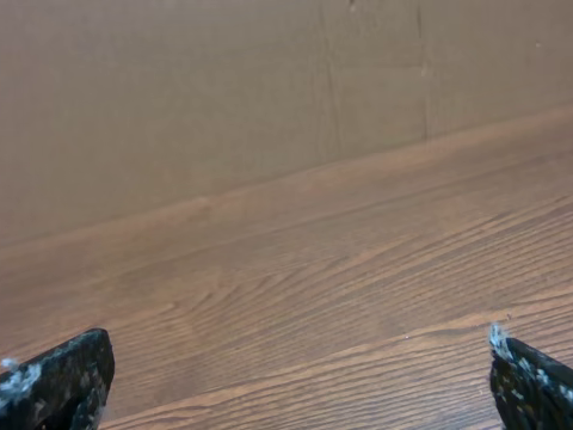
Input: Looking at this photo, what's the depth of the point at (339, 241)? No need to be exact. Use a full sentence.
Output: The photo places the point at (339, 241) at a depth of 43 cm.
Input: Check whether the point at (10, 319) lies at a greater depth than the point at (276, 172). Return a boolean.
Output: False
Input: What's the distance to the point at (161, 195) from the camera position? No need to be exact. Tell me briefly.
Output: The point at (161, 195) is at a depth of 63 cm.
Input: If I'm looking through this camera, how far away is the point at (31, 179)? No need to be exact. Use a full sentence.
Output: In camera coordinates, the point at (31, 179) has a depth of 59 cm.
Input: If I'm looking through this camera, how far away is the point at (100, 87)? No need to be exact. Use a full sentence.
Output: The camera sees the point at (100, 87) at a depth of 55 cm.
